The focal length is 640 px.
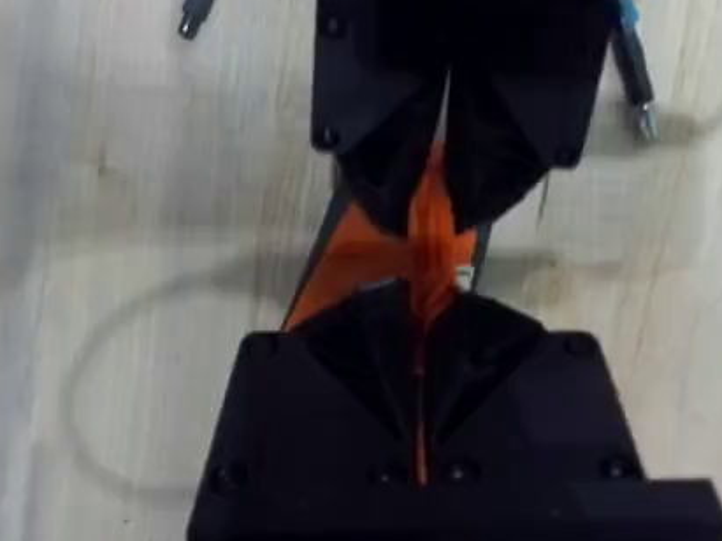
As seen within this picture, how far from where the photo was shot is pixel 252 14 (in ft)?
0.99

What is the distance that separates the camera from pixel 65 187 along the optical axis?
309 millimetres

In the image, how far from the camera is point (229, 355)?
319 mm

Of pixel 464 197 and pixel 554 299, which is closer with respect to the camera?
pixel 464 197

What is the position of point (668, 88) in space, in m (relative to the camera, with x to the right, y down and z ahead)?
(0.154, -0.092, 0.309)

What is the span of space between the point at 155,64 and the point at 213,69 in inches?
1.03

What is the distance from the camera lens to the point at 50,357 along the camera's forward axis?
31.7 centimetres

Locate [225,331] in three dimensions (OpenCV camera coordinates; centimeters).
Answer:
(-6.4, 2.9, 31.7)

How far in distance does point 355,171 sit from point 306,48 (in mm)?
112

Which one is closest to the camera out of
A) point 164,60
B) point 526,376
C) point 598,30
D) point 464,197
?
point 526,376

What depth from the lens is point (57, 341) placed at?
0.32m

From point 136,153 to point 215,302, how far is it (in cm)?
7.9

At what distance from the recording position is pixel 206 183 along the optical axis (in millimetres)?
309

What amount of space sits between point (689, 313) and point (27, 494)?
339mm

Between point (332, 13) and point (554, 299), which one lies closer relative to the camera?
point (332, 13)

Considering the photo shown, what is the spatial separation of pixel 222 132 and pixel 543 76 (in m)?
0.17

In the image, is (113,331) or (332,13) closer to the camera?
(332,13)

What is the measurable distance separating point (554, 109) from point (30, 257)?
0.809ft

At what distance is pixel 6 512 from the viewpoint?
1.064 ft

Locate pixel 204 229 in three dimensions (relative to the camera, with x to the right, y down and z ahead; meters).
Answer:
(-0.073, -0.020, 0.312)

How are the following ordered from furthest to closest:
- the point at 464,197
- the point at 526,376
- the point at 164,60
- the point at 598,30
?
the point at 164,60, the point at 464,197, the point at 598,30, the point at 526,376

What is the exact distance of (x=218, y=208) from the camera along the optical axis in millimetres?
311

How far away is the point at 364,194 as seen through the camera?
0.23m
